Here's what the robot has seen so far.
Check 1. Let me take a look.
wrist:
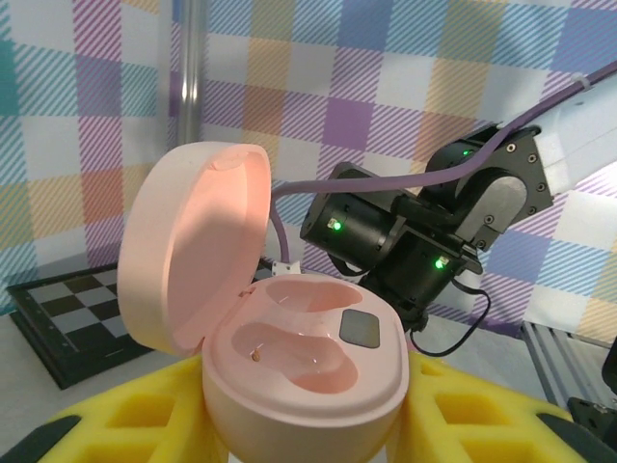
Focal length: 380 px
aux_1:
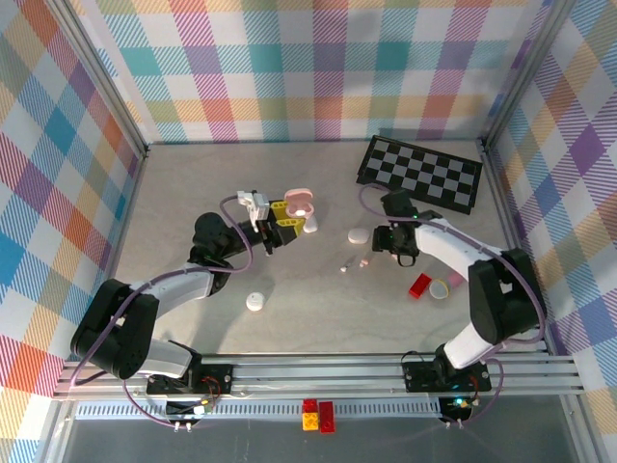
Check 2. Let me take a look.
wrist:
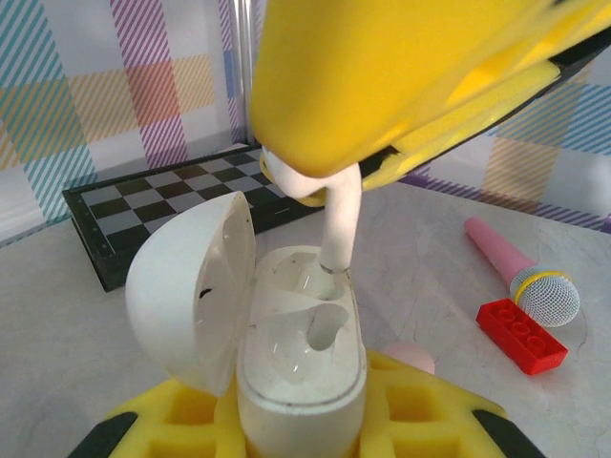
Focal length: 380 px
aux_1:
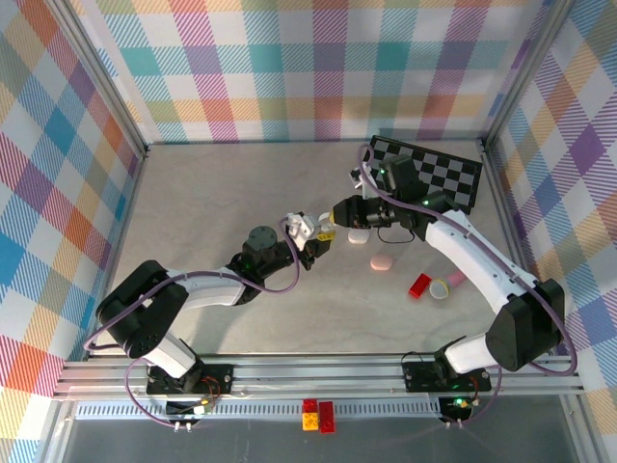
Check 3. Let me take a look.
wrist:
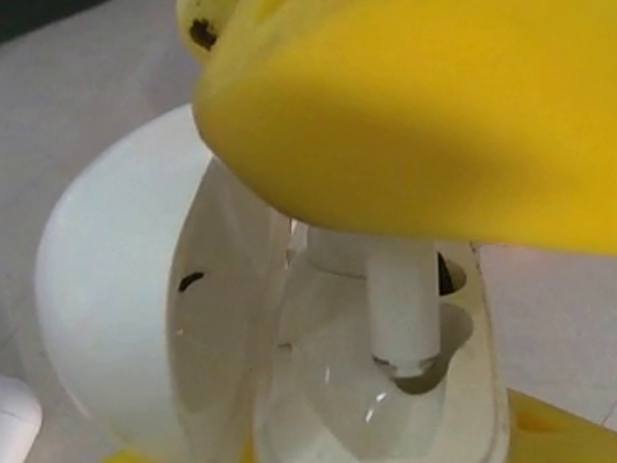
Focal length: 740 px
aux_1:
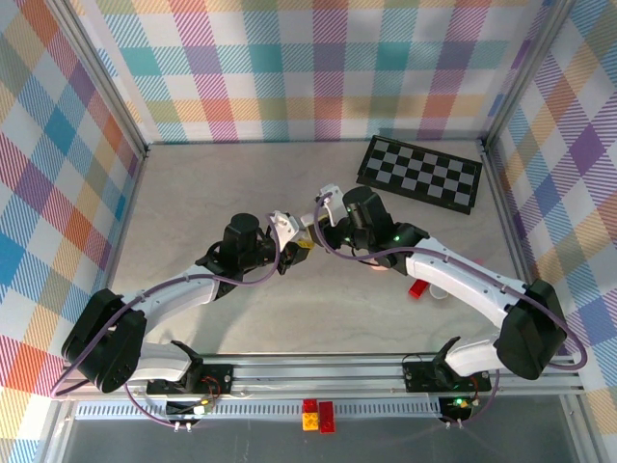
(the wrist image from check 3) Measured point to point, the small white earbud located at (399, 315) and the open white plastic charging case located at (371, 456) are 1.3 cm apart.
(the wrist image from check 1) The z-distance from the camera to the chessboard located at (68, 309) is 46.5 cm.
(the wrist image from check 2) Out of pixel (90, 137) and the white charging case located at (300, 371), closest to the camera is the white charging case located at (300, 371).
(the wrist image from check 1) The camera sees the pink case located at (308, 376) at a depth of 6.8 cm.
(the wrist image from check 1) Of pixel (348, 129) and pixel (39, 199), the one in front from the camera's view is pixel (39, 199).
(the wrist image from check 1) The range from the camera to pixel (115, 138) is 65.3 cm.
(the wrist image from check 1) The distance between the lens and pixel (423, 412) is 6.0 cm.
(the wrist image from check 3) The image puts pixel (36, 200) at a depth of 33.6 cm.
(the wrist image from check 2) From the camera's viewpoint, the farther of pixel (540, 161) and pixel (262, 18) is pixel (262, 18).
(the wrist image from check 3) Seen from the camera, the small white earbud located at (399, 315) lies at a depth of 6.3 cm.
